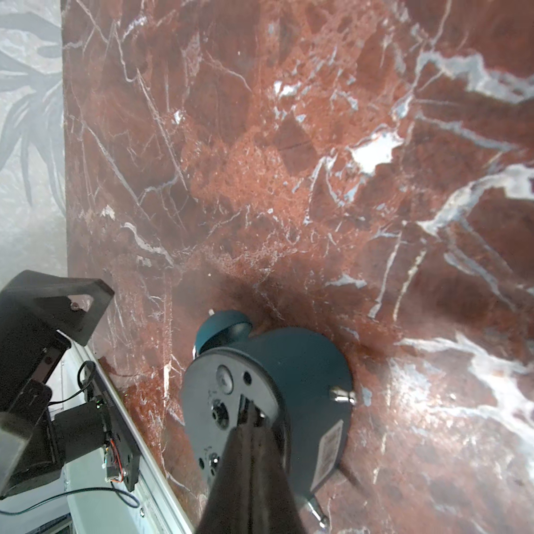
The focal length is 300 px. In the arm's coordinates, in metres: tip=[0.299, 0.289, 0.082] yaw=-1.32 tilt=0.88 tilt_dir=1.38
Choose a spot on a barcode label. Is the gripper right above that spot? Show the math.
Barcode label: pixel (330, 442)
Spot straight below the gripper: (365, 366)
Gap right in the image: about -0.003 m
Gap up in the image: about -0.029 m
Image right, in the arm's axes = (cos(yaw), sin(yaw)) = (cos(-1.32), sin(-1.32)) = (0.248, -0.969)
Image up, in the arm's axes = (-sin(yaw), cos(yaw)) = (0.969, 0.248)
Move = gap right * image right + gap up * image up = -0.003 * (0.248, -0.969) + (-0.029) * (0.969, 0.248) = (-0.029, -0.004) m
Goal = tip + move = (0.299, 0.289) + (-0.029, -0.004) = (0.270, 0.285) m
Length of the move = sqrt((-0.029)^2 + (-0.004)^2) = 0.029 m
Lined up (within 0.02 m)? 0.029 >= 0.02, so no
